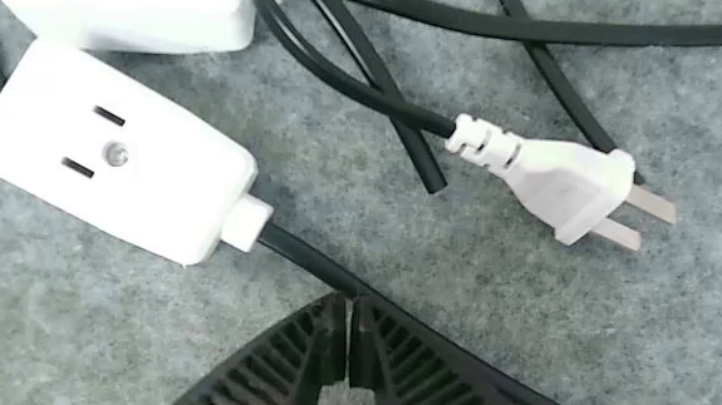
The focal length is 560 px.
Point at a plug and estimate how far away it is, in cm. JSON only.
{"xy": [568, 187], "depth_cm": 12.3}
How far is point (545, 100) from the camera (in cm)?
14.4
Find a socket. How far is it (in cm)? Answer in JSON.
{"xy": [117, 166], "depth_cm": 11.3}
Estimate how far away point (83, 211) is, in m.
0.112
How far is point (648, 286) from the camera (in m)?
0.142
